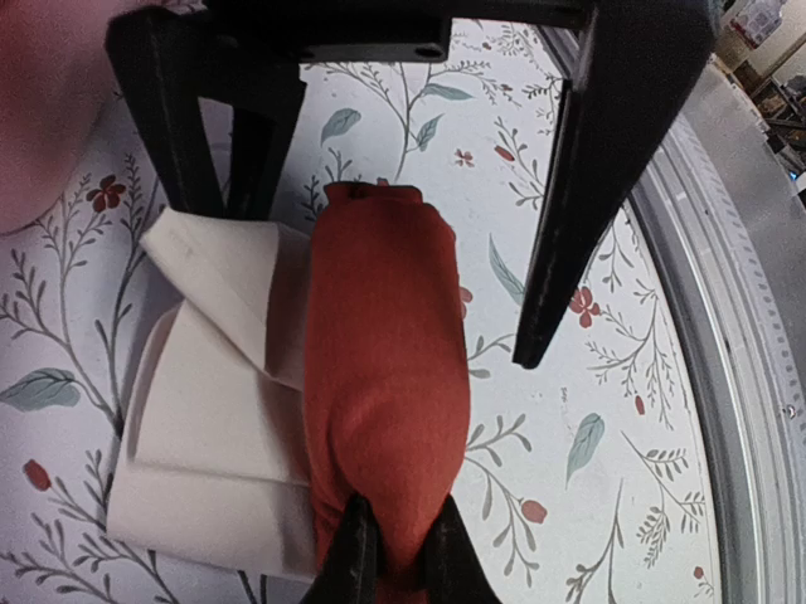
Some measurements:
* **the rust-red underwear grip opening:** 3.7 cm.
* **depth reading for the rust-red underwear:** 8.7 cm.
